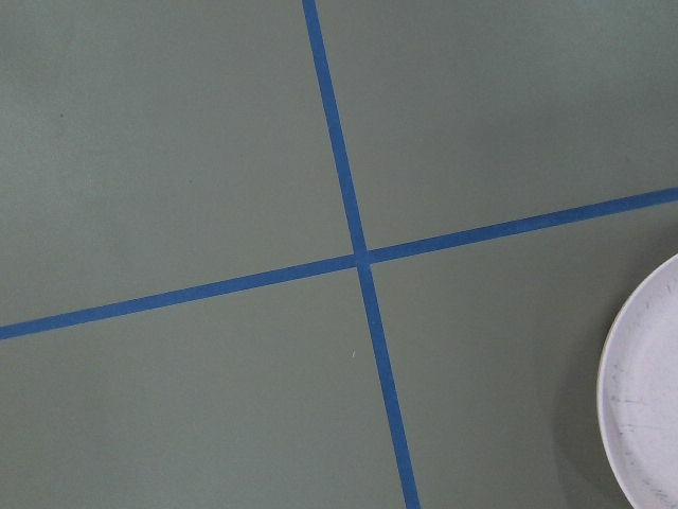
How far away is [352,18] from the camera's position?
1.231 feet

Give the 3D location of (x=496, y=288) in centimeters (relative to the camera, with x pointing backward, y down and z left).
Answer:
(-35.7, 2.3, -11.3)

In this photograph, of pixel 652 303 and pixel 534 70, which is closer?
pixel 652 303

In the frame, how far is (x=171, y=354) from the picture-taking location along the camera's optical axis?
36.6cm

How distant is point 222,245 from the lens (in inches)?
14.52

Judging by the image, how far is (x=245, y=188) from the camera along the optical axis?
1.217 feet

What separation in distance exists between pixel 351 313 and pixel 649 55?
0.29 metres

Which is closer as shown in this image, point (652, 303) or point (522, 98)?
point (652, 303)

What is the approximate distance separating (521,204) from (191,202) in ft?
0.81

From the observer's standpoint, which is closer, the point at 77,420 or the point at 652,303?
the point at 652,303

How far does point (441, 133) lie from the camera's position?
36.6 cm

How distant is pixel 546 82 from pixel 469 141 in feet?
0.23

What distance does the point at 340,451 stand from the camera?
0.35 meters

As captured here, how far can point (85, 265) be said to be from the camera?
0.37m

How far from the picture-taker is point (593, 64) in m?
0.36

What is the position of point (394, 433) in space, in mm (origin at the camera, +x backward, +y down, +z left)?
(-354, 126, -40)

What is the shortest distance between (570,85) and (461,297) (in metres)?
0.18

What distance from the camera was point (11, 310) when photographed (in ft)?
1.23

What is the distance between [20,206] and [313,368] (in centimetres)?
25.7

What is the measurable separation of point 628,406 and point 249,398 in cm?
26.4

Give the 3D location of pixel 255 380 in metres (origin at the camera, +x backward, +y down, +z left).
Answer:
(-0.361, 0.090, 0.061)
